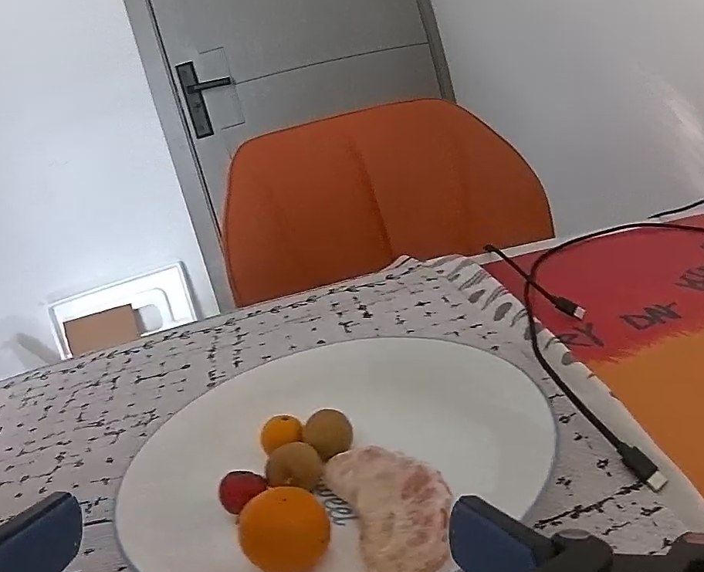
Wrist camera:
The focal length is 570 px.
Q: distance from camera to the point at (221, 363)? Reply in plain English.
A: That's 1.5 ft.
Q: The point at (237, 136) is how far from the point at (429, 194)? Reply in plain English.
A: Roughly 3.3 ft in a straight line.
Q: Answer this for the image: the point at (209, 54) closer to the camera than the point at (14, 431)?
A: No
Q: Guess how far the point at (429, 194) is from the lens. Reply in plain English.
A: Depth: 2.8 ft.
